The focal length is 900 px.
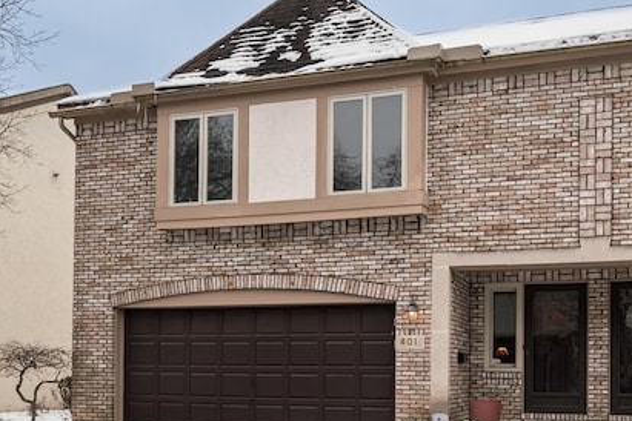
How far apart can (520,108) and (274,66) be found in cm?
398

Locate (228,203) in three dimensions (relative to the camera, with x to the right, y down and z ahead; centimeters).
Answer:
(-141, -11, 1442)

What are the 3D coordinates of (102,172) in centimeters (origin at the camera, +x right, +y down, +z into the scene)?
(-375, -66, 1578)

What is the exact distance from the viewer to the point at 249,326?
583 inches

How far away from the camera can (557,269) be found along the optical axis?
542 inches

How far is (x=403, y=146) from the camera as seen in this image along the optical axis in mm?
13356

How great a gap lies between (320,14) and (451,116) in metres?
3.71

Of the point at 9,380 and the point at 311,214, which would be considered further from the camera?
the point at 9,380

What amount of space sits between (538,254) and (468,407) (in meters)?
2.81

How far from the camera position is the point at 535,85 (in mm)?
13154

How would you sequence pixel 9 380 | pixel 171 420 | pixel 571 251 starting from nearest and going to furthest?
pixel 571 251, pixel 171 420, pixel 9 380

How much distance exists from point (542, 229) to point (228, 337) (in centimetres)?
548

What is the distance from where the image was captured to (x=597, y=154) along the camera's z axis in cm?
1267

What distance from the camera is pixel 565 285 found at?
1398cm

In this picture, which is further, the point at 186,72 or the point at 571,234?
the point at 186,72

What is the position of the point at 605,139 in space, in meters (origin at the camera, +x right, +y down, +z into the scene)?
(4.08, -1.01, 12.67)

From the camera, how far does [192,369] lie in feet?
49.6

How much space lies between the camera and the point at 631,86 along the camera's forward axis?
1266 cm

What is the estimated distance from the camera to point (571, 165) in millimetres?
12809

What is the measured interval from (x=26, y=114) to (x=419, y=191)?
37.4 ft

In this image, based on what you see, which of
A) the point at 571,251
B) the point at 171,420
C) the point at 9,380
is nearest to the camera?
the point at 571,251

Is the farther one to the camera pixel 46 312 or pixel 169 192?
pixel 46 312

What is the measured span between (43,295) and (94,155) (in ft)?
23.4
